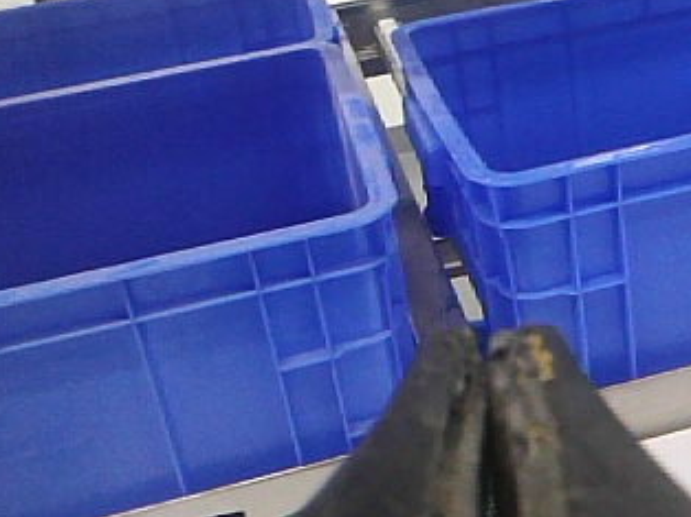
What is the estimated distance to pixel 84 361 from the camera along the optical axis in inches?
23.15

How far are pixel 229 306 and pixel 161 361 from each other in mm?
47

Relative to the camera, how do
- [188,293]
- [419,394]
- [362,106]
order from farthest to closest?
[362,106]
[188,293]
[419,394]

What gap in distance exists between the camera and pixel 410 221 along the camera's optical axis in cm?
85.4

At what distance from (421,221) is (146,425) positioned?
312 millimetres

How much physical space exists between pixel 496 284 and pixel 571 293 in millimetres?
44

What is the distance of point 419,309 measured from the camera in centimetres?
74.3

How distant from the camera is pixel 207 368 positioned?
1.967 feet

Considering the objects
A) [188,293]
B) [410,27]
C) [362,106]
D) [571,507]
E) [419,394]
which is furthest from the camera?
[410,27]

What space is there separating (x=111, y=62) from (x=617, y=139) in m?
0.551

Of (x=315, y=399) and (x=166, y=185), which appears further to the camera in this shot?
(x=166, y=185)

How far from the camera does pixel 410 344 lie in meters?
0.636

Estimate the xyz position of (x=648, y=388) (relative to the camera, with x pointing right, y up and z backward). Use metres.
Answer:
(0.178, -0.077, -0.632)

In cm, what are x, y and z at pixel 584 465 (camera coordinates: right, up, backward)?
(1.9, -1.6, -8.5)

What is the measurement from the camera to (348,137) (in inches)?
27.75

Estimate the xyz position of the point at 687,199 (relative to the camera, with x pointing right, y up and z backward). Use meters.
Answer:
(0.192, 0.032, -0.589)

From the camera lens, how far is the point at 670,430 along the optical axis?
2.111ft

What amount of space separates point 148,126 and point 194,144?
37mm

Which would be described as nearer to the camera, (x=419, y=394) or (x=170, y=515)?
(x=419, y=394)

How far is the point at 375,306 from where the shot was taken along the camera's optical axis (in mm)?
596

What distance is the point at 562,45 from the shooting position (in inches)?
33.83

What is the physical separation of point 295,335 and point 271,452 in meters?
0.077

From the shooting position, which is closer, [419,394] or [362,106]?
[419,394]
